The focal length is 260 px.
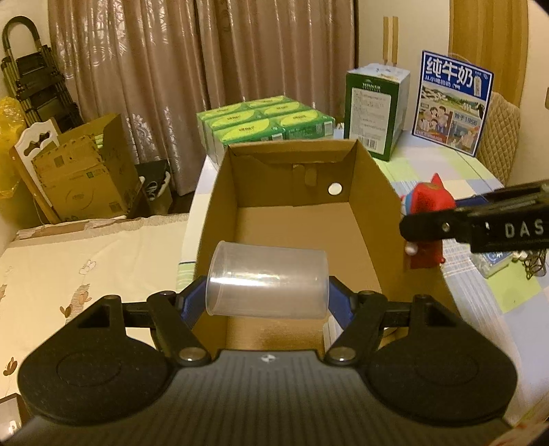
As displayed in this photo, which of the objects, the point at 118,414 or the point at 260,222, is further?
the point at 260,222

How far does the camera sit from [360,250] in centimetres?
37.7

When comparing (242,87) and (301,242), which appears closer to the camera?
(301,242)

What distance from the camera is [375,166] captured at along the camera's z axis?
32.4cm

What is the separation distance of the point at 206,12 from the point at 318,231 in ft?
4.214

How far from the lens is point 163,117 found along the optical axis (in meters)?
1.422

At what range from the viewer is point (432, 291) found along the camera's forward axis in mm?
193

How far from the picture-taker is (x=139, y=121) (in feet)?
4.637

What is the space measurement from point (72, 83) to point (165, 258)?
58.29 inches

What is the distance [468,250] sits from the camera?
1.150 ft

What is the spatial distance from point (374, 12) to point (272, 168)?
1154 millimetres

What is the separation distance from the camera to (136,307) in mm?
87

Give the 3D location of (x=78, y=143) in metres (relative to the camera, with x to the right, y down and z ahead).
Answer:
(-0.730, -0.288, 0.758)

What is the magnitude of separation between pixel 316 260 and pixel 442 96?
73.0cm

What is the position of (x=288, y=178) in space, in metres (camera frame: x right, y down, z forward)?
(0.033, -0.066, 0.426)

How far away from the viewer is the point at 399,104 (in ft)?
1.624

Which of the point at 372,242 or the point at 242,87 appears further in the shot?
the point at 242,87

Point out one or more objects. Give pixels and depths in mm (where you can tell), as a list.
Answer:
- clear plastic cup (268, 280)
- figurine (429, 206): 148 mm
- green-and-white carton (374, 106): 505 mm
- open cardboard box (374, 192): 336 mm
- blue milk carton (450, 103): 550 mm
